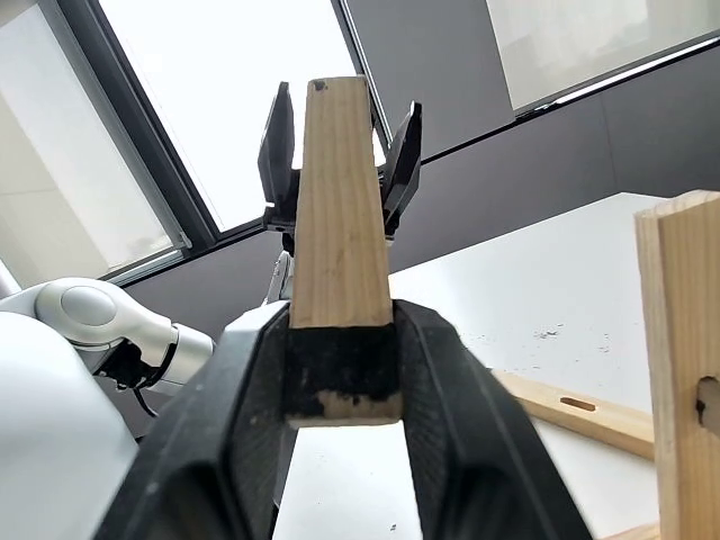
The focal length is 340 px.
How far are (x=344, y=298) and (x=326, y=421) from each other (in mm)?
35

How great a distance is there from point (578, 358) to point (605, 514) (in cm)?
19.6

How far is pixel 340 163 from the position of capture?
0.130 metres

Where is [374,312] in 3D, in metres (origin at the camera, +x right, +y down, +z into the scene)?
(0.007, 0.007, 0.101)

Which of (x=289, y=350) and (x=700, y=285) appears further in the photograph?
(x=700, y=285)

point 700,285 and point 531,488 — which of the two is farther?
point 700,285

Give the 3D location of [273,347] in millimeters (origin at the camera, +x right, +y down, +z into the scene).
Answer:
(-19, 14, 83)

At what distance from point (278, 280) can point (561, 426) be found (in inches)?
12.34

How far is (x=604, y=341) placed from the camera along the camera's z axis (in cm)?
41.8

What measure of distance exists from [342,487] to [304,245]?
0.350 m

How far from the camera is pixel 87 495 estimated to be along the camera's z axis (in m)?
0.242

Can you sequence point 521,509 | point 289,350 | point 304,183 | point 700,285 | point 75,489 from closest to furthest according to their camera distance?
point 521,509 → point 289,350 → point 304,183 → point 700,285 → point 75,489

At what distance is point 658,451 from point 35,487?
0.391 m

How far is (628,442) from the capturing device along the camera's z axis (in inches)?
11.37

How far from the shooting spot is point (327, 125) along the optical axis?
14.1 centimetres

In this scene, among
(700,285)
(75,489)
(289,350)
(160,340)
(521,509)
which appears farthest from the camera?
(160,340)

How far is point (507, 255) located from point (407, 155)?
0.656 metres

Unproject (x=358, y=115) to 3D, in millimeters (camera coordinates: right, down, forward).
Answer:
(3, -73, 144)

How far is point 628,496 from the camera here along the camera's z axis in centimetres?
26.2

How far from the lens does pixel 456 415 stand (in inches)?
2.35

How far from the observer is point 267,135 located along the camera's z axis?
0.166 meters

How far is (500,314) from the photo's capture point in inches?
22.12
